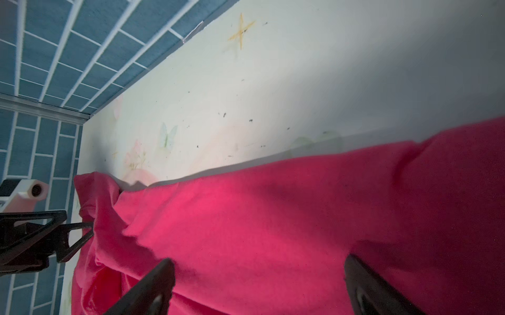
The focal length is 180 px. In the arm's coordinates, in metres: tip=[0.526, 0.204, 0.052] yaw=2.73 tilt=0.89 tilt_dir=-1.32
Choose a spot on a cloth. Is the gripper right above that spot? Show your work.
Cloth: at (258, 232)
Spot straight below the gripper: (277, 254)
Offset right in the image: about -0.015 m
Offset up in the image: about 0.011 m
Image right, in the arm's axes = (cos(yaw), sin(yaw)) = (cos(2.73), sin(2.73)) = (-0.916, 0.400)
Image up, in the arm's axes = (-sin(yaw), cos(yaw)) = (-0.400, -0.916)
Move = offset right * image right + offset up * image up = -0.015 * (-0.916, 0.400) + 0.011 * (-0.400, -0.916) = (0.009, -0.016) m
Target = tip + move = (0.526, 0.204) + (0.009, -0.016) = (0.535, 0.188) m
Length of the move = sqrt(0.009^2 + (-0.016)^2) = 0.018 m
Lined up (within 0.02 m)? 0.018 < 0.02, so yes
